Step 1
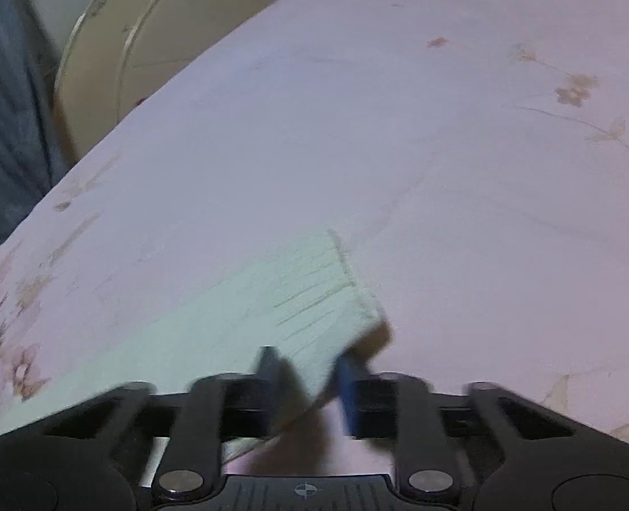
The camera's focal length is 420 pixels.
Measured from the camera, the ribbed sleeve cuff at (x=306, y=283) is 18.3 cm away.
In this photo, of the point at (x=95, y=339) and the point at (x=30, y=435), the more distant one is the point at (x=95, y=339).
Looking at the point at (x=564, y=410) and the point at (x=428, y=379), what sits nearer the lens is the point at (x=564, y=410).
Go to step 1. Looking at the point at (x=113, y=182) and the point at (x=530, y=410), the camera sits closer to the point at (x=530, y=410).
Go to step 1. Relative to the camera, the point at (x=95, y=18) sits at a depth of 122.2 cm.
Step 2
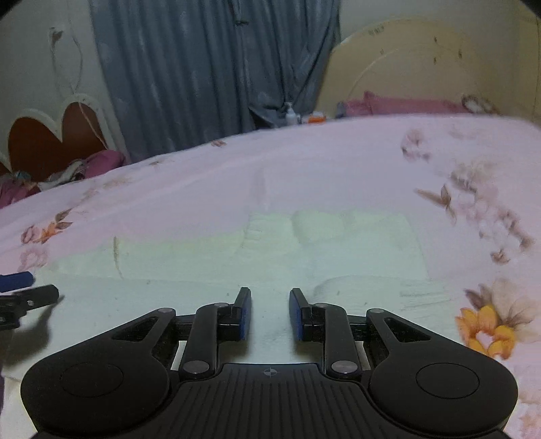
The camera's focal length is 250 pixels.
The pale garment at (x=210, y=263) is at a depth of 20.1 cm.
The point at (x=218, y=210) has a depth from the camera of 25.3 cm.
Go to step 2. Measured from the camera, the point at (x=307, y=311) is 9.9 cm away.
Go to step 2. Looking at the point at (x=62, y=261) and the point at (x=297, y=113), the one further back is the point at (x=297, y=113).
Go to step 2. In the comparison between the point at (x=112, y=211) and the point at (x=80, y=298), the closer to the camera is the point at (x=80, y=298).
